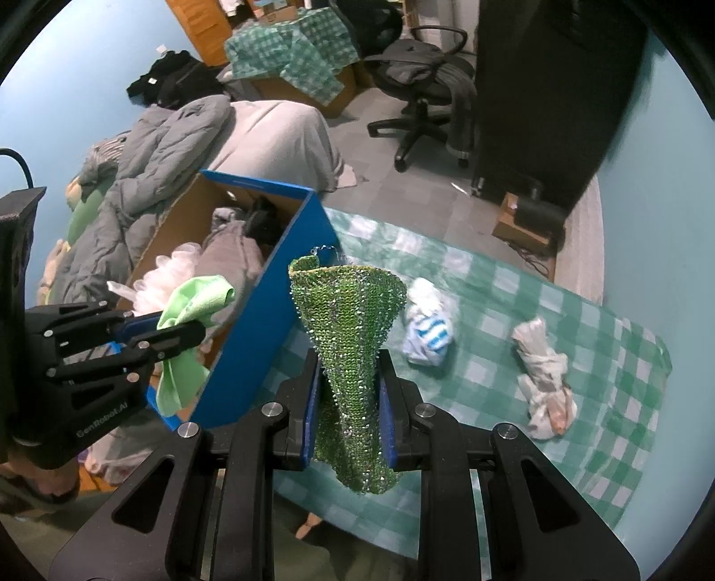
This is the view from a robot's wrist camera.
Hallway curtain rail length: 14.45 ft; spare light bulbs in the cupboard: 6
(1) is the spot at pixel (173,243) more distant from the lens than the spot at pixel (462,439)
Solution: Yes.
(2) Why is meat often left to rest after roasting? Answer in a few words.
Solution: So it keeps its juices
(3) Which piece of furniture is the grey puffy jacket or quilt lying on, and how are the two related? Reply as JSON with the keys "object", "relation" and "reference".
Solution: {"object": "grey puffy jacket or quilt", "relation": "on", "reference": "bed"}
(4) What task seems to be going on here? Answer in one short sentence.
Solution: Robot grippers seem to be picking up soft items and sorting them into or out of a box.
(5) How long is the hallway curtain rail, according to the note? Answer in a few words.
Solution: 14.45 ft
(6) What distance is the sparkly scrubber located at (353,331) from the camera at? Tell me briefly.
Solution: The sparkly scrubber located at (353,331) sits about 9.9 cm away.
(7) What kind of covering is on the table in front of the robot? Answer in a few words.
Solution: A green and white checked tablecloth
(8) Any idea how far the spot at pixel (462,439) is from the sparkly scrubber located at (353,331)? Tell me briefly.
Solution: It's about 5.4 cm.
